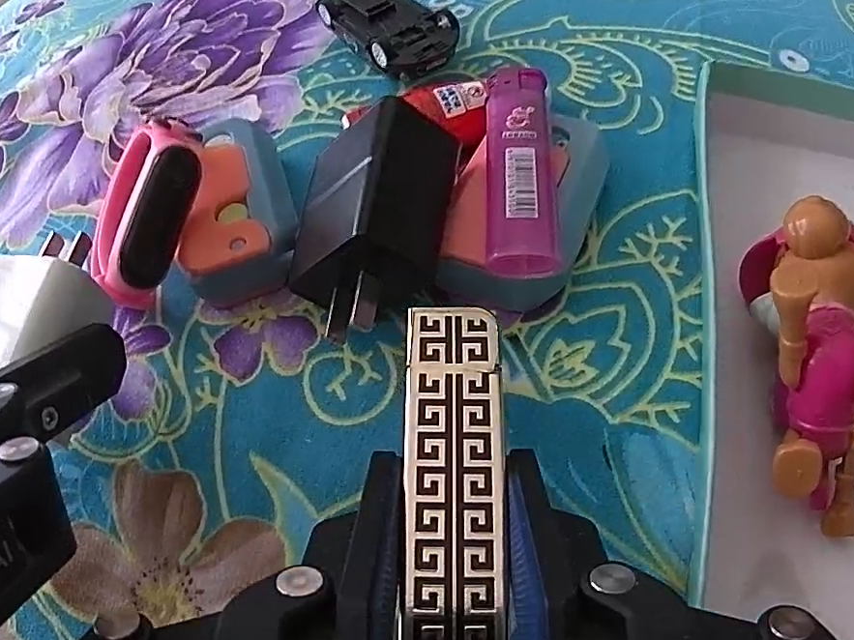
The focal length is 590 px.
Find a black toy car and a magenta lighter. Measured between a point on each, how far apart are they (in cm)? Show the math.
Black toy car: at (407, 38), depth ≈ 21.2 cm
Magenta lighter: at (520, 190), depth ≈ 15.4 cm
Gap across the image ≈ 8.2 cm
Depth gap = 21.2 - 15.4 = 5.8 cm
Straight-line distance = √(gap across the image² + depth gap²) = √(8.2² + 5.8²) = 10.0 cm
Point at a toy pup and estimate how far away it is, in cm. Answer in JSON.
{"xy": [821, 378], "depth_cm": 10.8}
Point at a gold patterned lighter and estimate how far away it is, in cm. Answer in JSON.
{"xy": [456, 439], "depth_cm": 11.4}
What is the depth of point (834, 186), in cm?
17.8
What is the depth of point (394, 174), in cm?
15.1
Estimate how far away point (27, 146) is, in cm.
24.2
